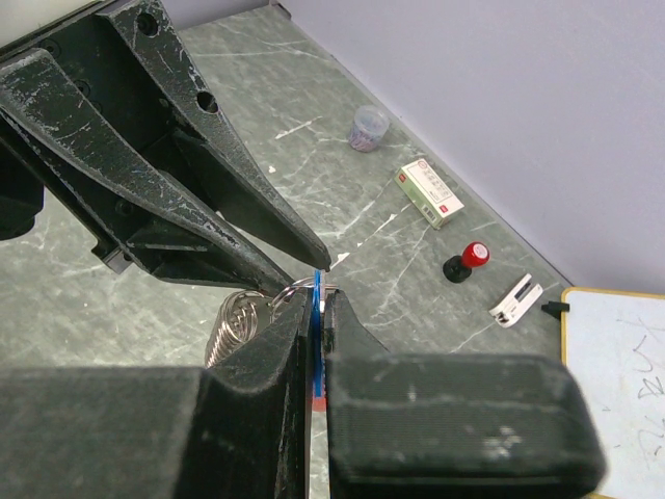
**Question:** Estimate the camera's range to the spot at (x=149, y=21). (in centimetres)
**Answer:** 15.5 cm.

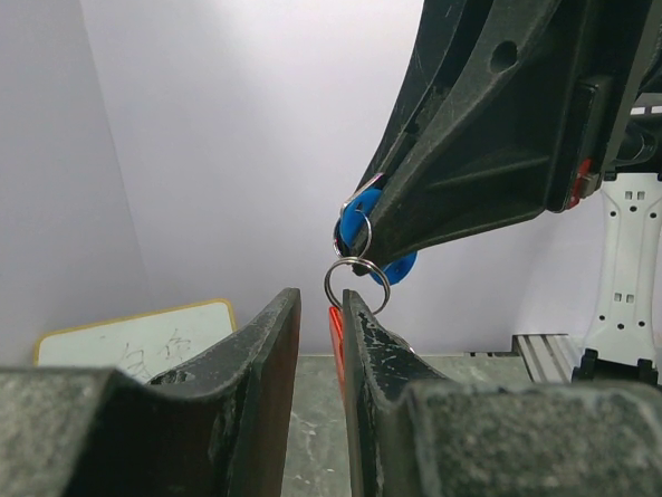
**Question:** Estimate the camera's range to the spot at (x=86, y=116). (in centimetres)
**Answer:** 74.9 cm.

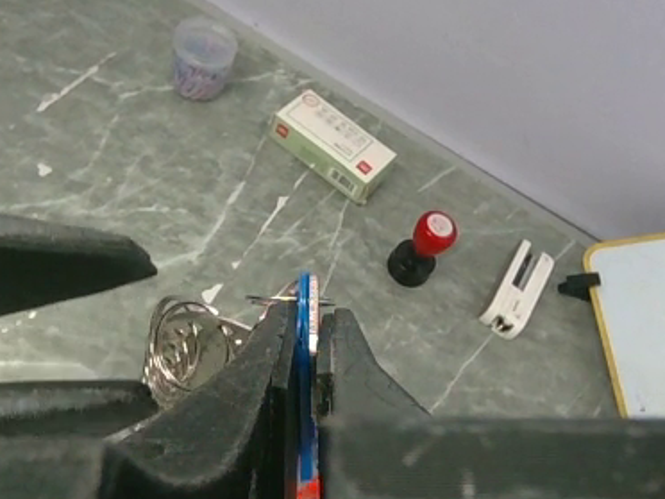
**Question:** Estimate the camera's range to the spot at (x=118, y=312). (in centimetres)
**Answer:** 54.9 cm.

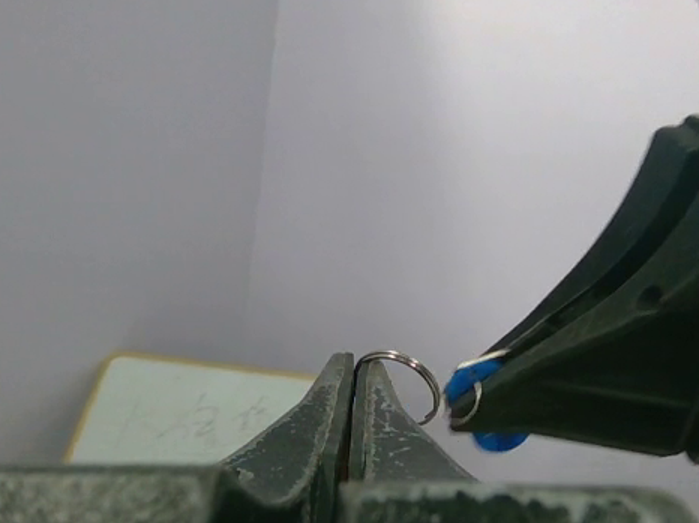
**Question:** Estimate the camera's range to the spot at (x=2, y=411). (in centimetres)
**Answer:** 64.8 cm.

